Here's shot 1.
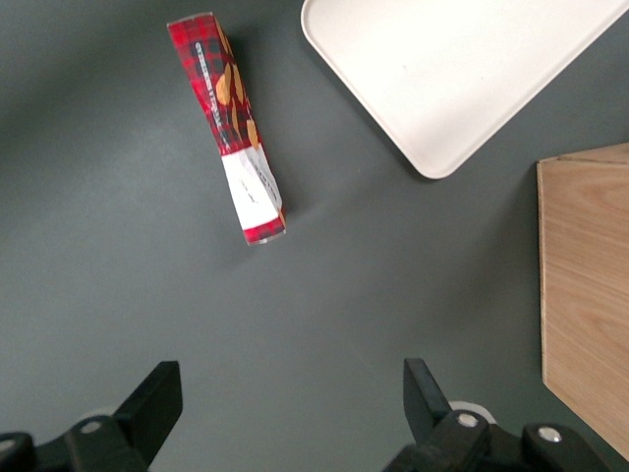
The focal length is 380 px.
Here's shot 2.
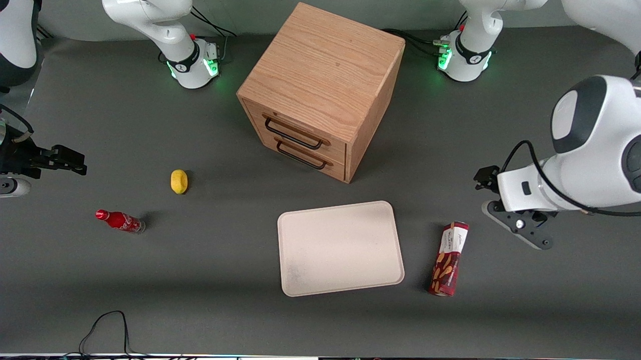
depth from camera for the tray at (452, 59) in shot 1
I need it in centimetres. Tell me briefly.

Looks like 45.3 cm.

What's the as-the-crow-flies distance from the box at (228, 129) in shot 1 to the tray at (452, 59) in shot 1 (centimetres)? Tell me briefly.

Roughly 28.9 cm in a straight line.

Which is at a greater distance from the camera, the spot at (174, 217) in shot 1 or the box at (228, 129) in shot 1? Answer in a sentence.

The spot at (174, 217) in shot 1 is the farther one.

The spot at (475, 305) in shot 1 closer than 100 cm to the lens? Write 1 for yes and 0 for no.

1

